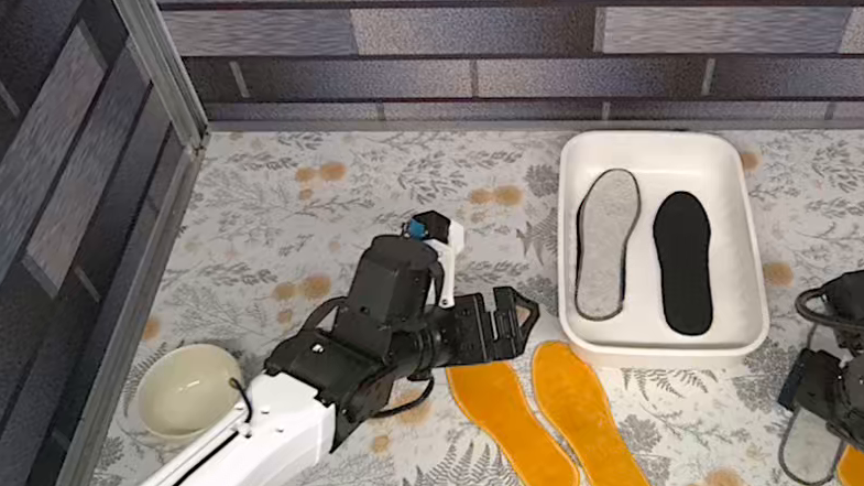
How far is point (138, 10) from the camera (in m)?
1.07
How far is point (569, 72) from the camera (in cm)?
120.6
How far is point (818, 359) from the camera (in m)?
0.83
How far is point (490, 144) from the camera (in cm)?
121.6
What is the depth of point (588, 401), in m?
0.94
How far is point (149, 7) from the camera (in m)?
1.08
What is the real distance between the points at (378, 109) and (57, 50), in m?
0.45
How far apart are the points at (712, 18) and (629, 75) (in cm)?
14.9
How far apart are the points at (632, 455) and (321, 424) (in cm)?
45.5
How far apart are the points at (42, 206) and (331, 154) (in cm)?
40.1
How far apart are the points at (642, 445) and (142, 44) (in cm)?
85.8
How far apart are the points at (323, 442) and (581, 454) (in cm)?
41.1
